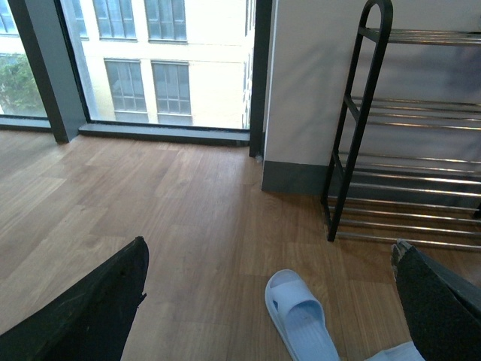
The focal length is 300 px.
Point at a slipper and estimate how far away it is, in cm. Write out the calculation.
Location: (301, 319)
Opposite edges: (278, 331), (322, 309)
Apparent span = sqrt((322 - 278)**2 + (331 - 309)**2) = 49 px
True span ~ 9.8 cm
Depth = focal length * true span / apparent span = 300 * 9.8 / 49 = 60.0 cm
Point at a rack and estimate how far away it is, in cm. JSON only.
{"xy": [361, 120], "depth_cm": 57.6}
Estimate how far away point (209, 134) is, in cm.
137.3
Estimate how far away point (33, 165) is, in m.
1.159
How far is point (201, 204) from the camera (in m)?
0.939
